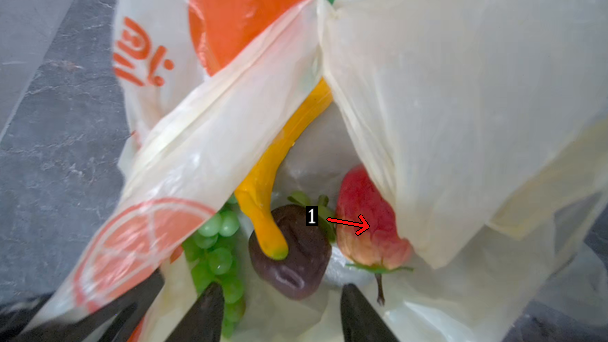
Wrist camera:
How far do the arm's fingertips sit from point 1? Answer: Around 3.0 inches
